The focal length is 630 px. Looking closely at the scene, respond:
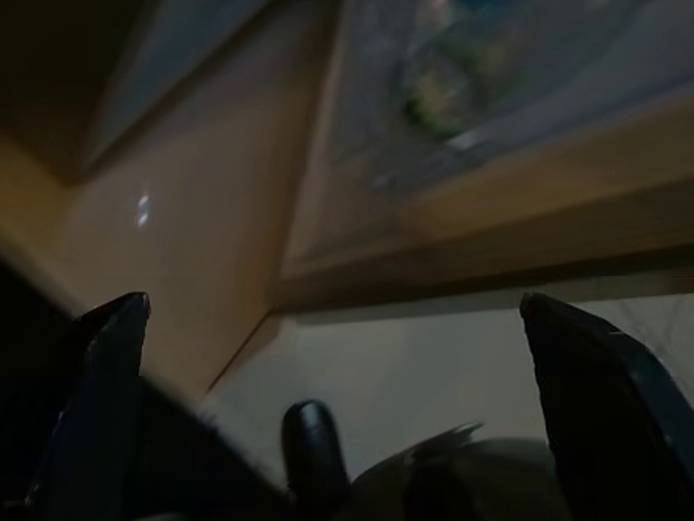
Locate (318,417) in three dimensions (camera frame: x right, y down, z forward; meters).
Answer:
(-0.034, 0.182, 0.729)

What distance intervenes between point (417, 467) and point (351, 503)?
0.673 feet

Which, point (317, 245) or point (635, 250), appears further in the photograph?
point (317, 245)

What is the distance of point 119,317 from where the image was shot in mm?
93

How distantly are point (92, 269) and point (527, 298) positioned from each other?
627 mm

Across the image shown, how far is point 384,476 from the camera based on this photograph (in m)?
0.53

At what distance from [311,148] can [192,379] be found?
322mm

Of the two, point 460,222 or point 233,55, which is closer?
point 460,222

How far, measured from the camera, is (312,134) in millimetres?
803

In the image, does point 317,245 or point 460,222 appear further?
point 317,245

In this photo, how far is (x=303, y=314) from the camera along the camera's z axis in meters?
0.68

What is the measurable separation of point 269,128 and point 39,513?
0.77 metres

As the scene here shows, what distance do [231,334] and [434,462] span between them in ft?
1.14

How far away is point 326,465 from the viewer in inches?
27.43

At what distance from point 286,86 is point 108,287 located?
365 millimetres

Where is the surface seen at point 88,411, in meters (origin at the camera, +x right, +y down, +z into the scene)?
(-0.033, 0.019, 0.078)

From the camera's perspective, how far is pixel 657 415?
0.08m

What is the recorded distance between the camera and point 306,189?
2.465ft

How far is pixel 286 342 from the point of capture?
0.75 m

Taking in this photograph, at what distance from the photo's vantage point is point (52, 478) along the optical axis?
6.7 cm

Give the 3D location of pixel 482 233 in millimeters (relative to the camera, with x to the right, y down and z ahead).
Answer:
(77, -16, 368)
